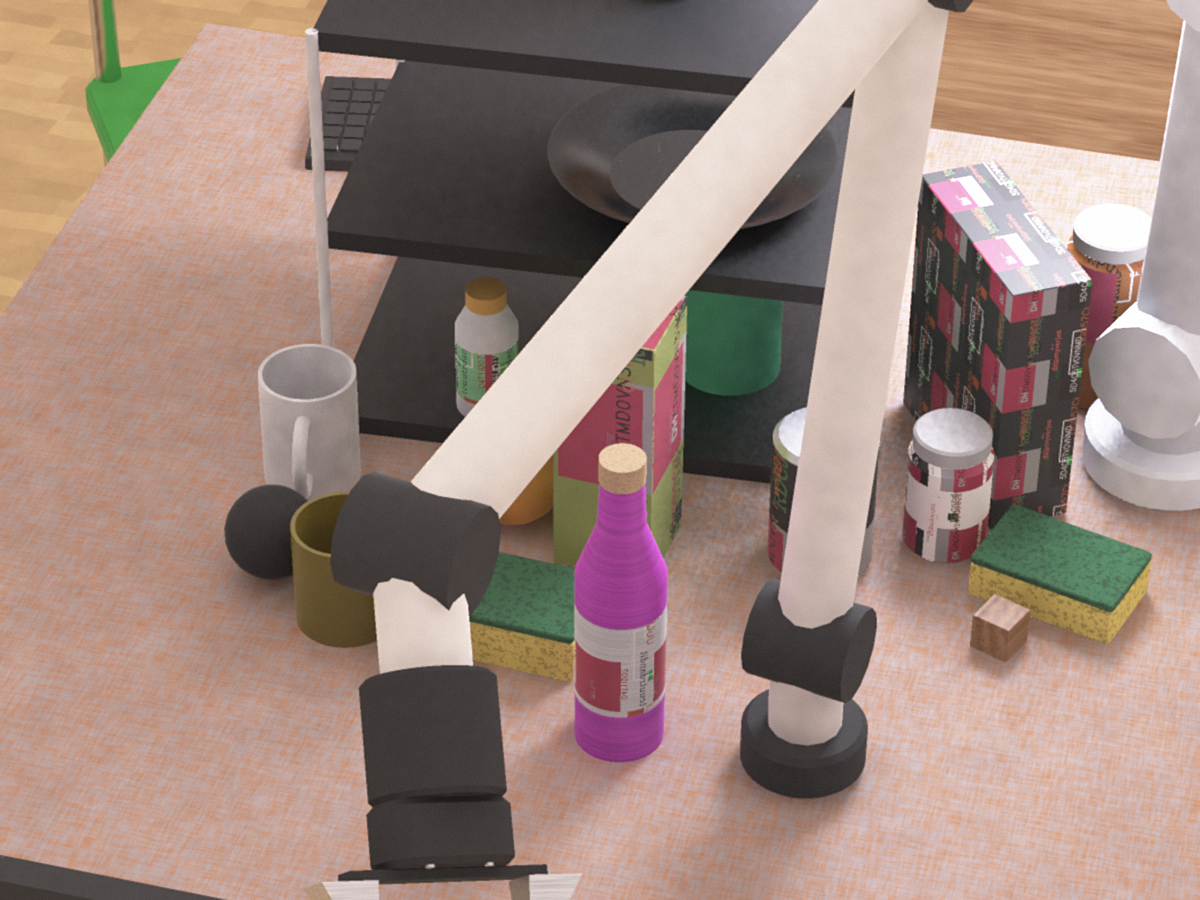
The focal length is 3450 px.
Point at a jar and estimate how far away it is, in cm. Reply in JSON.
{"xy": [948, 485], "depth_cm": 239.8}
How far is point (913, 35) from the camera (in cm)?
203.3
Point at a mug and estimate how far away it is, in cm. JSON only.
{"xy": [310, 420], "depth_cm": 245.3}
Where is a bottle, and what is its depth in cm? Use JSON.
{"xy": [620, 619], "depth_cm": 220.6}
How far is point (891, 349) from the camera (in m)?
2.127
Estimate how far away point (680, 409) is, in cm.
240.5
